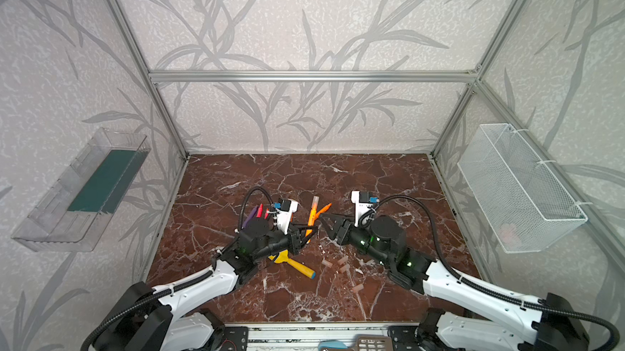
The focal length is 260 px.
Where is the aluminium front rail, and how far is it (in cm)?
(357, 350), 72.1 cm
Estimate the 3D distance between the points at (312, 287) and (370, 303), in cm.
18.5
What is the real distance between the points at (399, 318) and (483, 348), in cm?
26.7
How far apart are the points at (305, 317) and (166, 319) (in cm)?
48.4
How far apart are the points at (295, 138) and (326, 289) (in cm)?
66.5
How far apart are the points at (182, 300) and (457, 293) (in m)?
0.512
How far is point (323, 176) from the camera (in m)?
1.157
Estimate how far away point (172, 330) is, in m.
0.522
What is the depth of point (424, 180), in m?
1.144
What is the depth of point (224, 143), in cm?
124.1
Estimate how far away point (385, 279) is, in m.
0.869
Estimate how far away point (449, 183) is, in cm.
118.5
